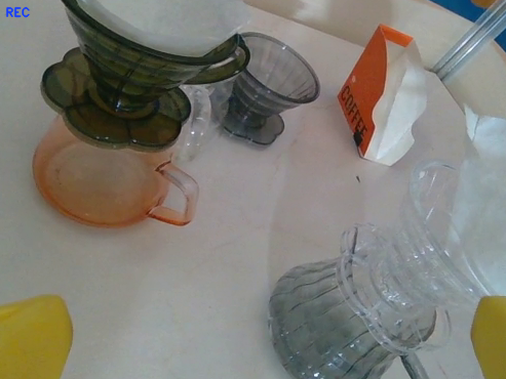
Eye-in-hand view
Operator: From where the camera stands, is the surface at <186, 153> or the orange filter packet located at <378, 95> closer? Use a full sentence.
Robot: Comparing the surface at <186, 153> with the orange filter packet located at <378, 95>, the nearer to the camera is the surface at <186, 153>.
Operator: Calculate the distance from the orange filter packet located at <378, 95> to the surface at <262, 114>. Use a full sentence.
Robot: Measured point to point, the orange filter packet located at <378, 95> and the surface at <262, 114> are 17.2 cm apart.
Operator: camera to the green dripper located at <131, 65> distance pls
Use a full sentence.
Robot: From where the picture was taken, the green dripper located at <131, 65> is about 20.9 cm away.
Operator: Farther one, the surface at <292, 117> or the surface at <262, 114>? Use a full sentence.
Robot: Out of the surface at <292, 117> and the surface at <262, 114>, the one further from the camera is the surface at <292, 117>.
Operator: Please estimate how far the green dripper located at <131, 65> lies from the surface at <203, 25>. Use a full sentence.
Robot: The surface at <203, 25> lies at a distance from the green dripper located at <131, 65> of about 4.4 cm.
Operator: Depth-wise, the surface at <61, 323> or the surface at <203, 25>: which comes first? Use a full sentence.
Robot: For the surface at <61, 323> versus the surface at <203, 25>, closer to the camera is the surface at <61, 323>.
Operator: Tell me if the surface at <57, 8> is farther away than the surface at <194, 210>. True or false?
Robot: true
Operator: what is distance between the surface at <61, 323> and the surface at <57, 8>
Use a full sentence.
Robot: The real-world distance between the surface at <61, 323> and the surface at <57, 8> is approximately 43.9 cm.
